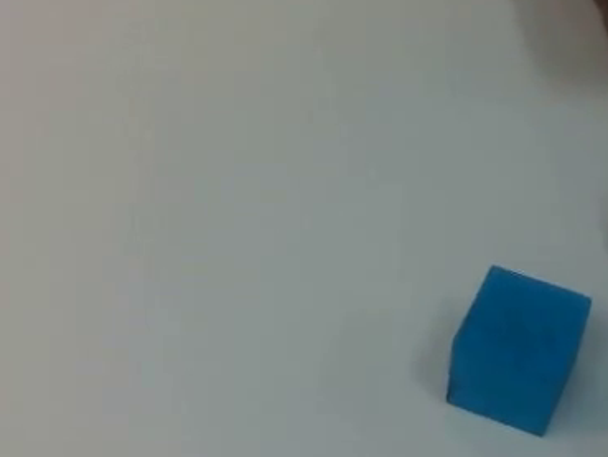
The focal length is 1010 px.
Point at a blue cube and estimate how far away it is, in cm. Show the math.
Position in the image: (514, 345)
Endpoints: (489, 418), (539, 281)
Size in pixels = √((539 − 489)² + (418 − 281)²) = 146 px
Physical size ≈ 6.6 cm
Distance = focal length × physical size ÷ size in pixels = 1010 × 6.6 ÷ 146 = 45.7 cm
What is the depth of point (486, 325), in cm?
43.6
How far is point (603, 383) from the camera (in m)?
0.48
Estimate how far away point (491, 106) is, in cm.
59.5
